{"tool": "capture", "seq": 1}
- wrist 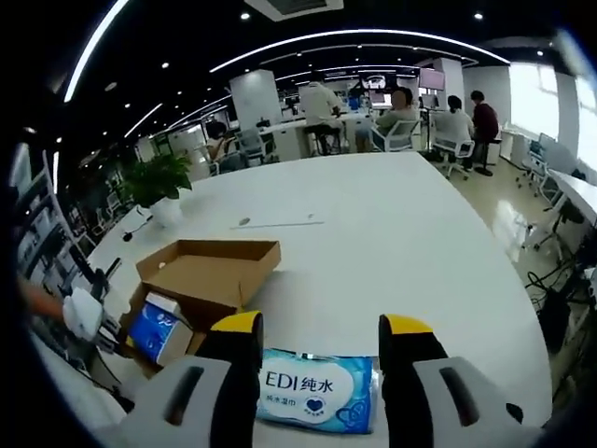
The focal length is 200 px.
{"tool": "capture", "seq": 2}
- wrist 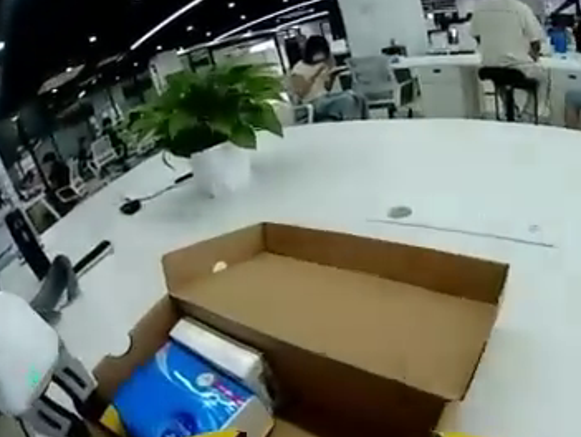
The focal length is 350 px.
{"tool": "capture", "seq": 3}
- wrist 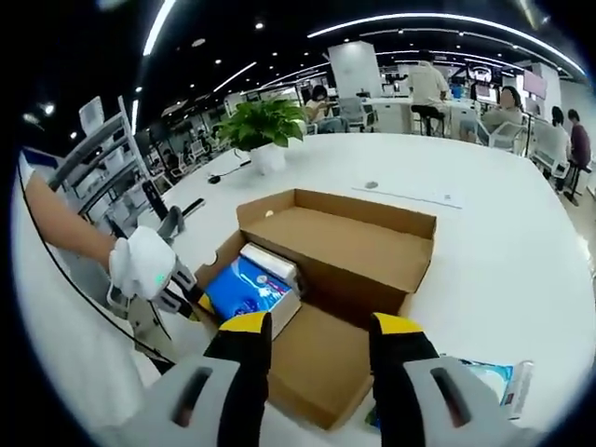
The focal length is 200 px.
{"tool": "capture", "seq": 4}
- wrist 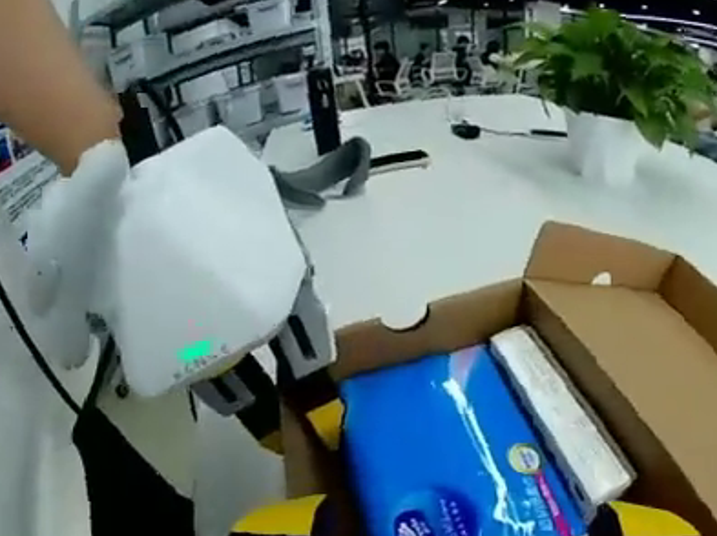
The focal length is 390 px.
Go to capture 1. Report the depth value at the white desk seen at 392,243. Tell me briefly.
1.3 ft or so.
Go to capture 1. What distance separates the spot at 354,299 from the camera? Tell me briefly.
Depth: 1.0 ft.
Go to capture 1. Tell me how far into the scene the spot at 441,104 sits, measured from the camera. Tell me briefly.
Close to 7.8 ft.
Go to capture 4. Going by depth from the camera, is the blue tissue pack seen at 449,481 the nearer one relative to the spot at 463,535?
No
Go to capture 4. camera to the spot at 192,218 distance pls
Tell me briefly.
It's 0.3 ft away.
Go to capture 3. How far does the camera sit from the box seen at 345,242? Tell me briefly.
Around 0.9 ft.
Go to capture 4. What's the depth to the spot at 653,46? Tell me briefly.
Roughly 1.3 ft.
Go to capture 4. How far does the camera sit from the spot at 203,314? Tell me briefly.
Estimated at 0.3 ft.
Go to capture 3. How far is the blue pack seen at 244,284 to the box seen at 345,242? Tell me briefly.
Best guess: 0.5 ft.
